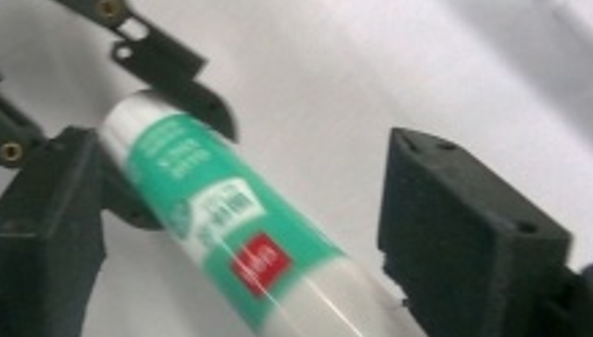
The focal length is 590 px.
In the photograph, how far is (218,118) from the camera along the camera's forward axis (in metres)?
0.158

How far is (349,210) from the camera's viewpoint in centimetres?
20.1

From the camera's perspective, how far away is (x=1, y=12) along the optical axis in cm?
26.7

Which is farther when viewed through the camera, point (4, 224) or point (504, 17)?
point (504, 17)

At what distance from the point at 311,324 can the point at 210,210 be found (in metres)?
0.034

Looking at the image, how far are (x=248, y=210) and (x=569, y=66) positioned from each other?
0.139m

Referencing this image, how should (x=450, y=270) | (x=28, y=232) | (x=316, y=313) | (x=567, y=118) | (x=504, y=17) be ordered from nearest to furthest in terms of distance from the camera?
(x=28, y=232)
(x=450, y=270)
(x=316, y=313)
(x=567, y=118)
(x=504, y=17)

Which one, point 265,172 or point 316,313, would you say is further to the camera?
point 265,172

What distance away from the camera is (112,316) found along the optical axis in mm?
194

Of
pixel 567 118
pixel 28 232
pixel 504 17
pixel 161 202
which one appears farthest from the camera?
pixel 504 17

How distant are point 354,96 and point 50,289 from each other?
0.167 meters

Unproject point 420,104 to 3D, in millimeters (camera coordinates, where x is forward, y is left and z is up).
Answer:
(217, -42, 23)

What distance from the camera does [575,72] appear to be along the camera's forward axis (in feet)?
0.705

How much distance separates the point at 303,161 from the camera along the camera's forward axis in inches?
8.32

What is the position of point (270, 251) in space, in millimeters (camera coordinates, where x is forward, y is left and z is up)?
(126, 6, -17)

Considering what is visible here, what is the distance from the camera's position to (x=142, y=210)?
15.7 centimetres

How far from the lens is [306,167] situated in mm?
210

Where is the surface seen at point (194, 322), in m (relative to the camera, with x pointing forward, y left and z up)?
(0.190, 0.033, -0.049)

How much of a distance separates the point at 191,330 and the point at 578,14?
17.2 cm

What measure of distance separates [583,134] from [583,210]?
26 mm

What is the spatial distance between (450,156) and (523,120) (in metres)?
0.125

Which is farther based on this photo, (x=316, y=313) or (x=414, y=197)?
(x=316, y=313)

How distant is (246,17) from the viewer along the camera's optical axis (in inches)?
9.69
